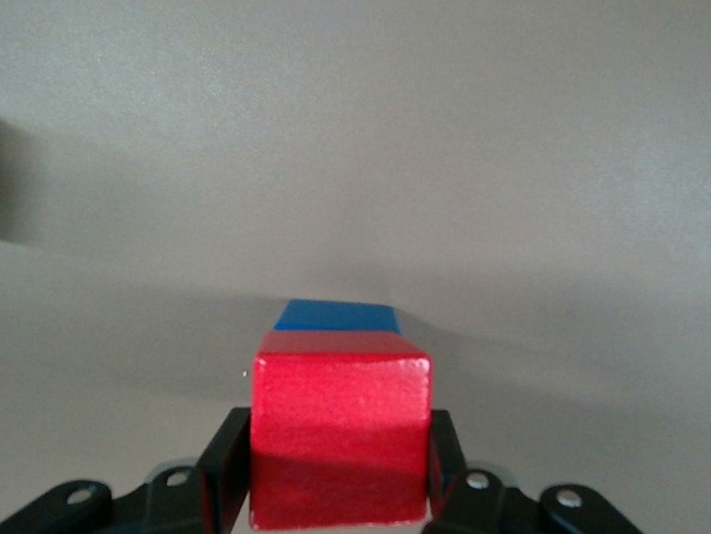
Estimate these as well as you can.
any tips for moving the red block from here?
Keep a steady grip on its sides and lift it straight up so it doesn't bump the blue block.
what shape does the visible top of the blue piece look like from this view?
It looks like a trapezoid, narrower at the far edge.
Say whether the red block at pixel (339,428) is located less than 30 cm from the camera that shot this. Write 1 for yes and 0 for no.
1
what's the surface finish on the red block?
smooth and glossy
